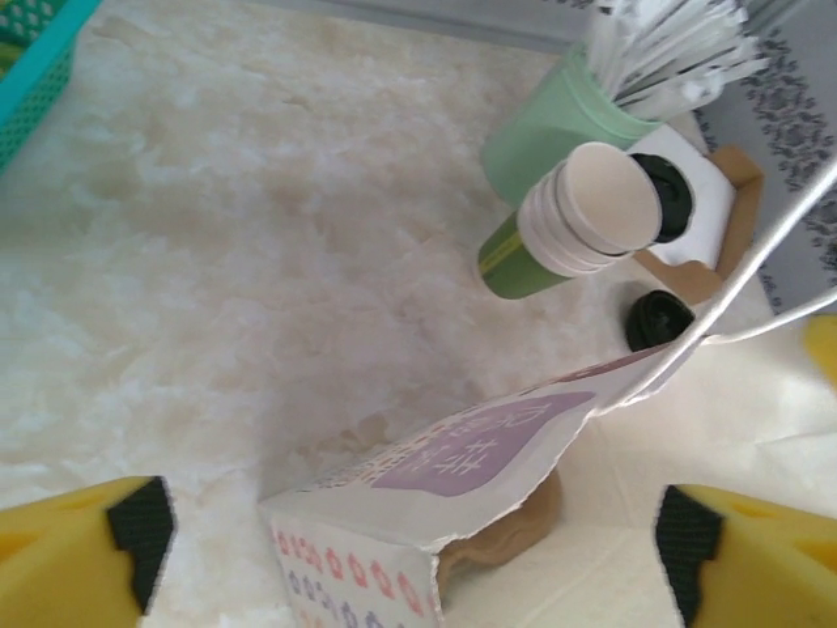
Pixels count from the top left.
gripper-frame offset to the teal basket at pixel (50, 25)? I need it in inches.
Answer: left by 8.4 in, up by 3.7 in, forward by 10.8 in
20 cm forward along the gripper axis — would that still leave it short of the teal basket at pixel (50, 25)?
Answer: yep
